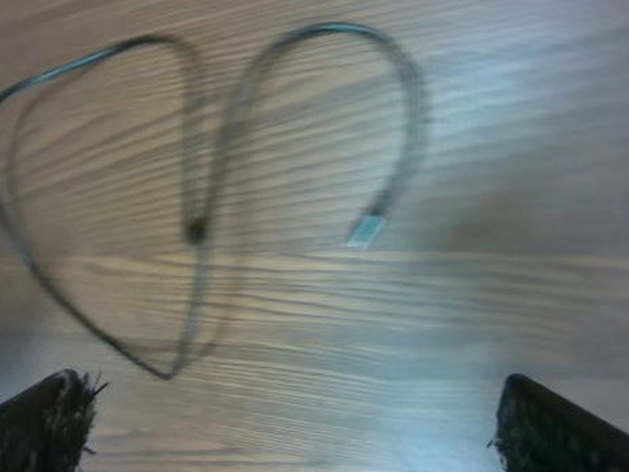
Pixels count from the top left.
What distance separates the spot at pixel (128, 424) from the camera? Answer in a sentence.
The spot at pixel (128, 424) lies at roughly 40.5 cm from the camera.
Next: depth of the spot at pixel (14, 84) minus depth of the spot at pixel (481, 195). Answer in a sentence.
The spot at pixel (14, 84) sits deeper in the scene than the spot at pixel (481, 195), by 10.9 cm.
Going by depth from the camera, is the spot at pixel (100, 217) the nearer one relative to the spot at pixel (498, 163)? Answer yes or no.
No.
Depth of the spot at pixel (496, 301) from the viewer? Answer in a sentence.
Seen from the camera, the spot at pixel (496, 301) lies at a depth of 28.2 cm.
How far away does the spot at pixel (347, 368) sit from the point where this was shot? Answer in a sentence.
From the look of it, the spot at pixel (347, 368) is 32.3 cm from the camera.
Checking: how far is the spot at pixel (496, 301) from the spot at pixel (128, 424)? Answer in a sentence.
The real-world distance between the spot at pixel (496, 301) and the spot at pixel (128, 424) is approximately 33.9 cm.
